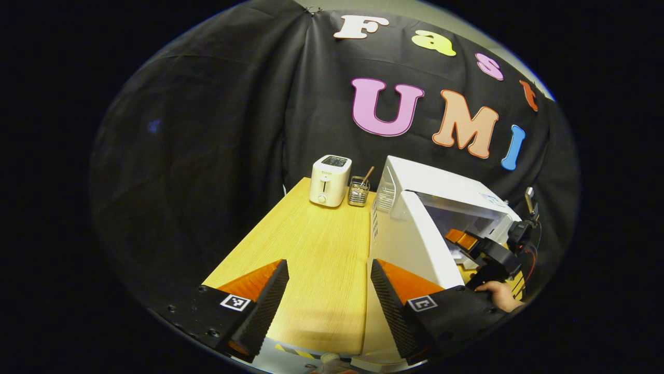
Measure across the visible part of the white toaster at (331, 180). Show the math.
Actual span ~ 12.5 cm
Opposite edges: (311, 176), (347, 184)
Apparent span = sqrt((347 - 311)**2 + (184 - 176)**2) = 37 px
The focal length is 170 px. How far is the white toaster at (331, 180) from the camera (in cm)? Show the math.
Depth = focal length * actual span / apparent span = 170 * 12.5 / 37 = 57.4 cm
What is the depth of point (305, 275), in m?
0.318
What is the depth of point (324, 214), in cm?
54.1
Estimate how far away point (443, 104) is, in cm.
48.7
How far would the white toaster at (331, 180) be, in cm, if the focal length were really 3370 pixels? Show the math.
Depth = focal length * actual span / apparent span = 3370 * 12.5 / 37 = 1138.5 cm
